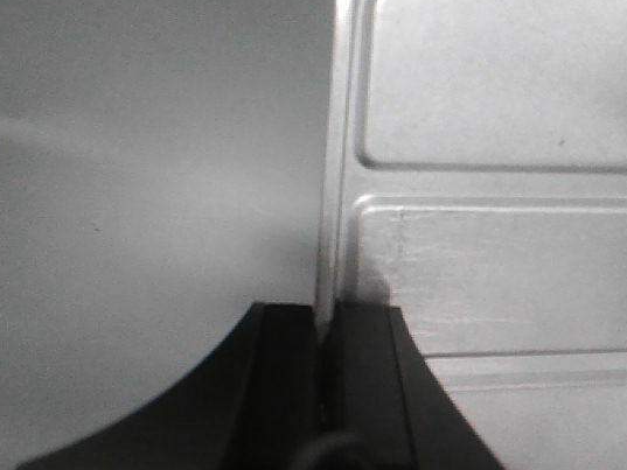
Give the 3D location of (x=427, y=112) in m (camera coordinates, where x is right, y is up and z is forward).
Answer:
(0.024, 0.026, 0.120)

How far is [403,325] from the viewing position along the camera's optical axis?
10.9 cm

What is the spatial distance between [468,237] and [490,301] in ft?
0.056

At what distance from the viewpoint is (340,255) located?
12.6 centimetres

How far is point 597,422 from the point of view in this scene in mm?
146

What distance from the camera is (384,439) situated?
0.243ft

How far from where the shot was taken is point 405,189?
124mm

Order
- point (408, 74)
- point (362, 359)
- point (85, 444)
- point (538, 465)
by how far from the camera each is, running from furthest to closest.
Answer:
point (538, 465), point (408, 74), point (362, 359), point (85, 444)

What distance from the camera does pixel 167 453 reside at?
63mm

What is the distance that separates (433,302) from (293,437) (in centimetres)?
6.3

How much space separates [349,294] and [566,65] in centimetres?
6.7

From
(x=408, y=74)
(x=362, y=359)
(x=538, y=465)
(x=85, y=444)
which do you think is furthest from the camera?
(x=538, y=465)

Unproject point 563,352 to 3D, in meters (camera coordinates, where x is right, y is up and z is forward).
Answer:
(0.060, -0.028, 0.139)

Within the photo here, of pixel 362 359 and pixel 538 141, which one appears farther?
pixel 538 141

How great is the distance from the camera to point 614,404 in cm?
14.5

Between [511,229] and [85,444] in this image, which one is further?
[511,229]

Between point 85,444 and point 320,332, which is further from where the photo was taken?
point 320,332

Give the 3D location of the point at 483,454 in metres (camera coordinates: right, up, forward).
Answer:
(0.020, -0.026, 0.070)

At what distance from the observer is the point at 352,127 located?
120 millimetres

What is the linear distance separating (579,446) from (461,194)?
75mm

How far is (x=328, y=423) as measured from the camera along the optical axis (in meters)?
0.088

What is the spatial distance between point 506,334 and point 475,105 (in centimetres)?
5.4

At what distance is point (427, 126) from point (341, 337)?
49mm
